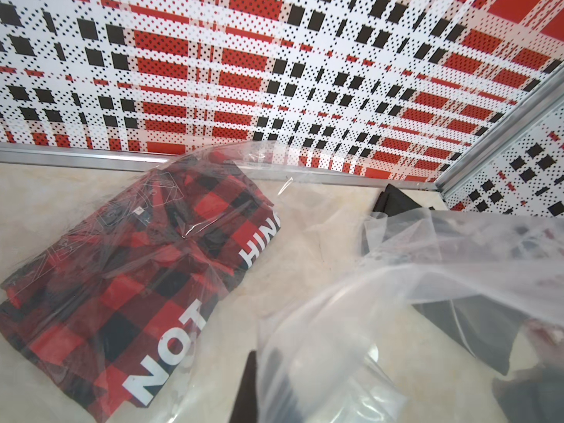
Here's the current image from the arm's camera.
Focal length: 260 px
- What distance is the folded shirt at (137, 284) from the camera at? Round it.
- I'd estimate 32 cm.
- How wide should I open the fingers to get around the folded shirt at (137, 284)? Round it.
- Around 22 cm, I'd say.
